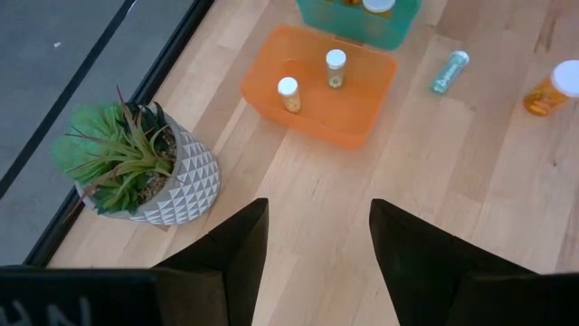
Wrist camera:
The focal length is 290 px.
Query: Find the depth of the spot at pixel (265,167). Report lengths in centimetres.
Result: approximately 43.3 cm
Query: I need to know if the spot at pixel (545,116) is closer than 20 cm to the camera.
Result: no
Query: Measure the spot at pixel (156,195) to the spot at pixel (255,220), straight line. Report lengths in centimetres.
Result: approximately 25.3 cm
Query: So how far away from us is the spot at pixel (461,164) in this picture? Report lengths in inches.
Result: approximately 15.6 in
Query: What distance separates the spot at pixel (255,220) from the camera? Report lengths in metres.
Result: approximately 0.086 m
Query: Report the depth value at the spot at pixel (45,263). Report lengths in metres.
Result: approximately 0.435 m
